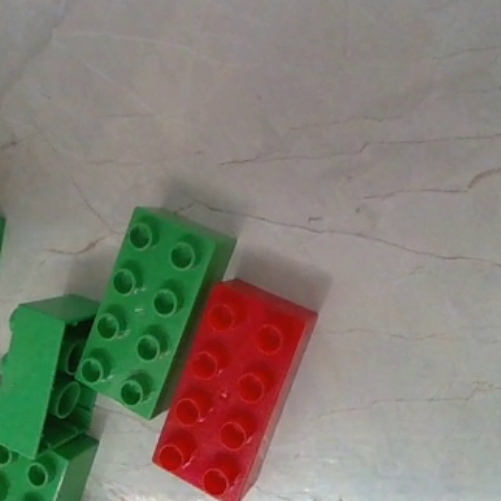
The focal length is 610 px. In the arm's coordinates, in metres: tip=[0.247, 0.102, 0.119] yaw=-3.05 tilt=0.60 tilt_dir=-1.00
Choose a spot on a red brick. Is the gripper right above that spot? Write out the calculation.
Red brick: at (236, 391)
Spot straight below the gripper: (358, 340)
Error right in the picture ≈ -0.033 m
Error up in the picture ≈ -0.013 m
Picture right, in the arm's axes = (cos(yaw), sin(yaw)) = (cos(-3.05), sin(-3.05)) = (-0.996, -0.091)
Picture up, in the arm's axes = (-sin(yaw), cos(yaw)) = (0.091, -0.996)
Move = error right × picture right + error up × picture up = -0.033 × (-0.996, -0.091) + (-0.013) × (0.091, -0.996) = (0.032, 0.016) m
New position = tip + move = (0.247, 0.102) + (0.032, 0.016) = (0.279, 0.118) m
Length of the move = √(0.032² + 0.016²) = 0.036 m
Lined up (within 0.02 m)? 0.036 ≥ 0.02, so no
